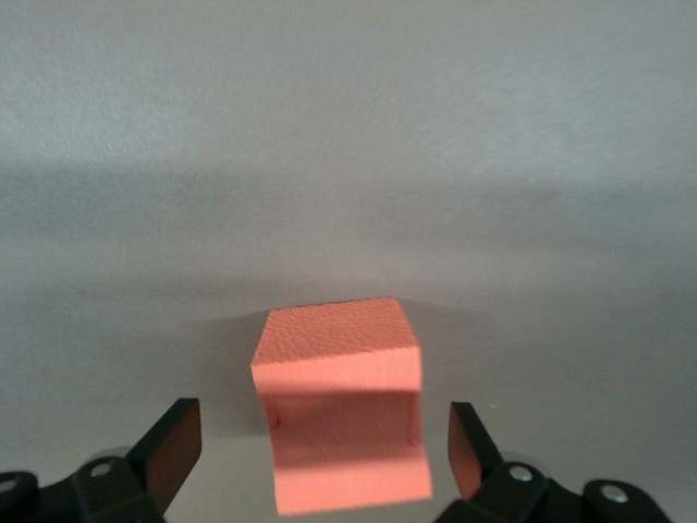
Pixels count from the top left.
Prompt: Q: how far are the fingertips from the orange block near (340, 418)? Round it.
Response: Approximately 0.02 m.

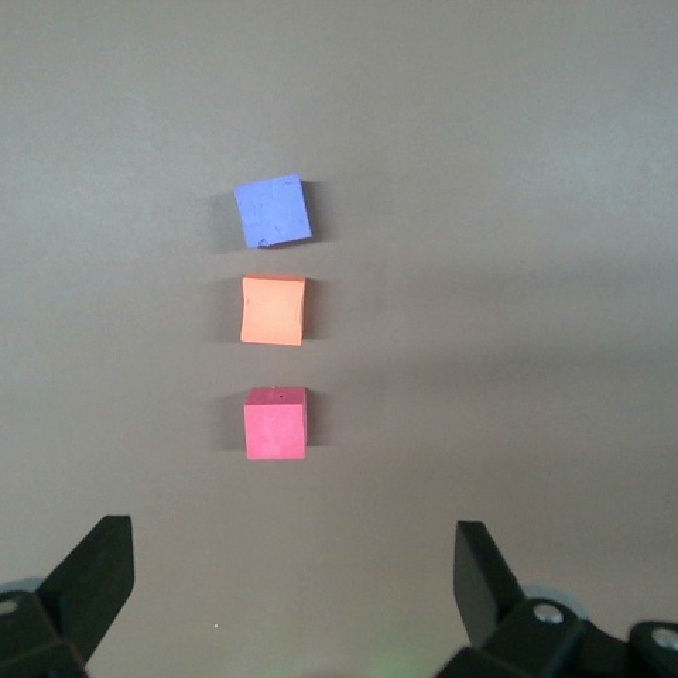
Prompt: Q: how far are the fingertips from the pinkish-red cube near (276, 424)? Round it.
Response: Approximately 0.40 m.

